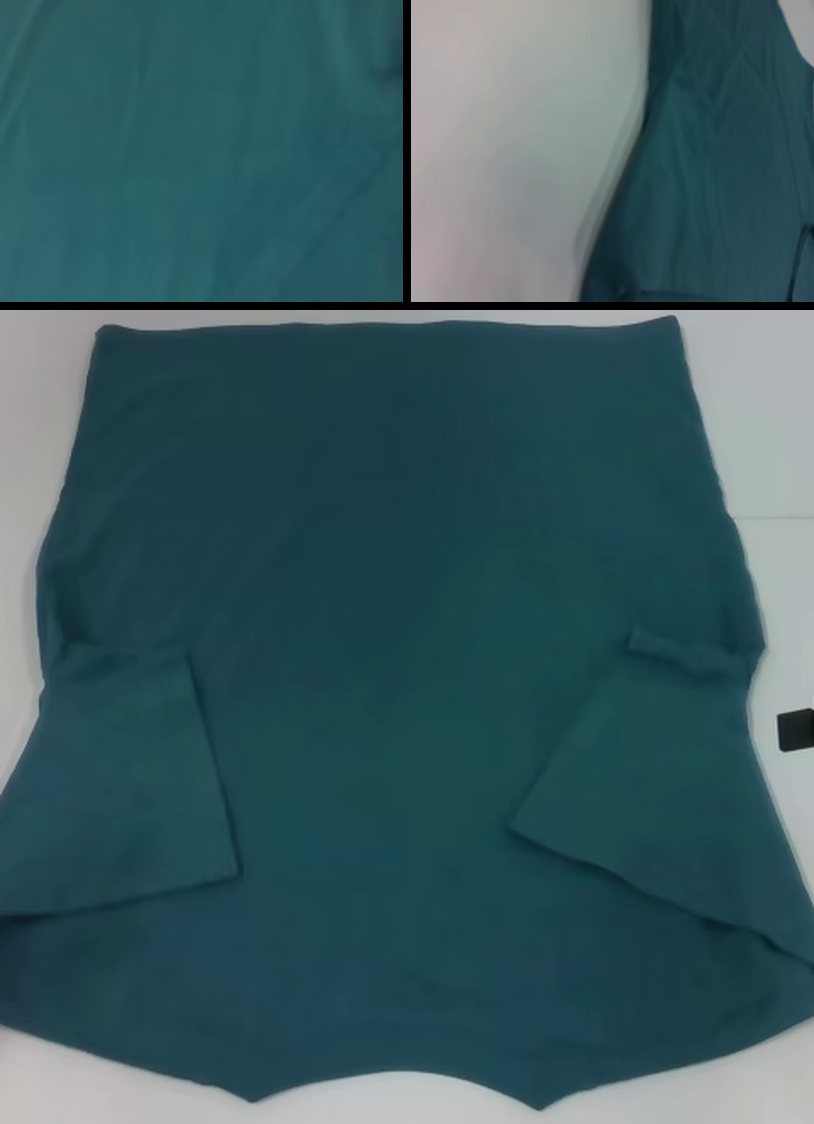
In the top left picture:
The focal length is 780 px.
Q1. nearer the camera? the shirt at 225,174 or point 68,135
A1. the shirt at 225,174

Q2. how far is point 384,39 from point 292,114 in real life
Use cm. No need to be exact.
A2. 5 cm

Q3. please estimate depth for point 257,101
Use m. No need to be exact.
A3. 0.37 m

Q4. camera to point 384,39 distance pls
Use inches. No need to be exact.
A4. 13 in

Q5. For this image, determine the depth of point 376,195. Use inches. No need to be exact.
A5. 12 in

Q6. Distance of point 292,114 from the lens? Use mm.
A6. 359 mm

